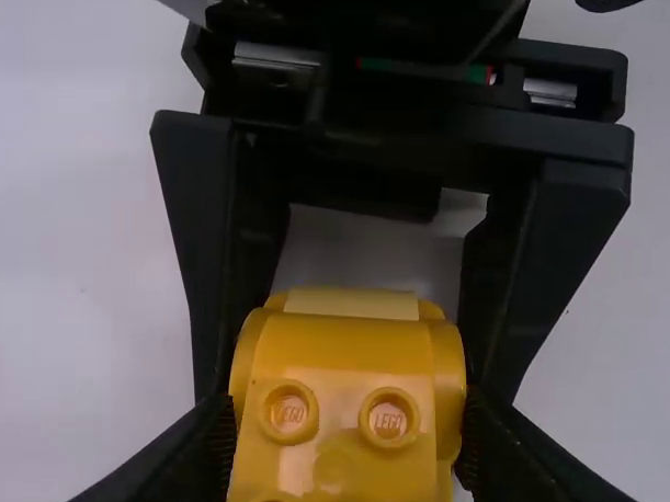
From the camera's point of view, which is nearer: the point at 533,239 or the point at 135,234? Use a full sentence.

From the camera's viewpoint, the closer of the point at 533,239 and the point at 135,234 is the point at 533,239.

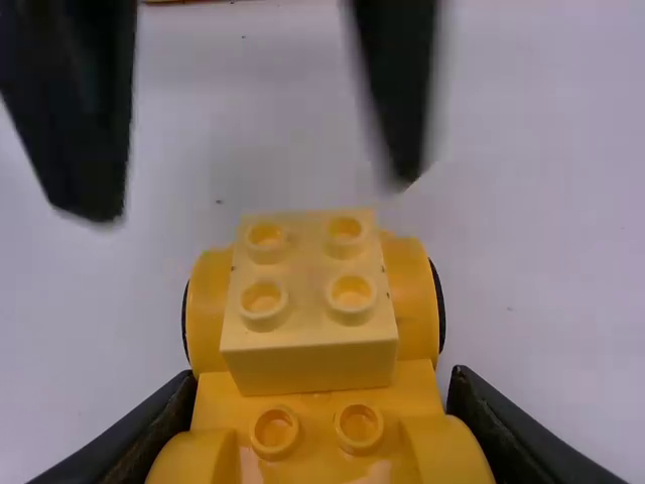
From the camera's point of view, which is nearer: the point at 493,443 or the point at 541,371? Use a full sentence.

From the camera's viewpoint, the closer of the point at 493,443 and the point at 541,371 is the point at 493,443.

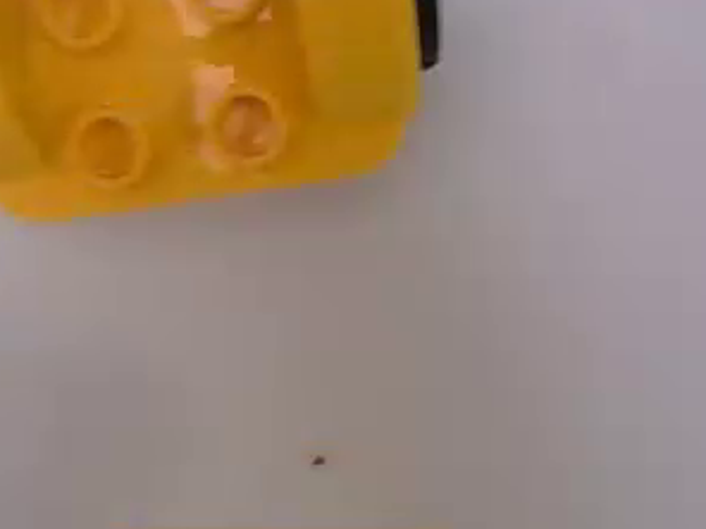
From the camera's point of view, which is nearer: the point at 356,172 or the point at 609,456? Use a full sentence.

From the camera's viewpoint, the closer of the point at 356,172 and the point at 609,456 is the point at 356,172.

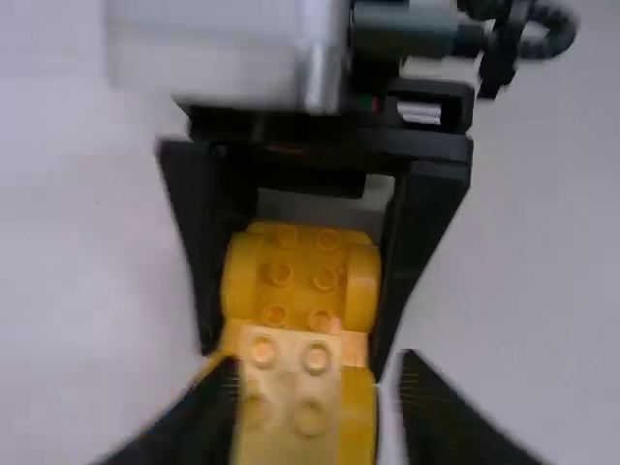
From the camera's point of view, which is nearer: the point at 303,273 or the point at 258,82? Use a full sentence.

From the camera's viewpoint, the closer of the point at 303,273 and the point at 258,82 is the point at 258,82.

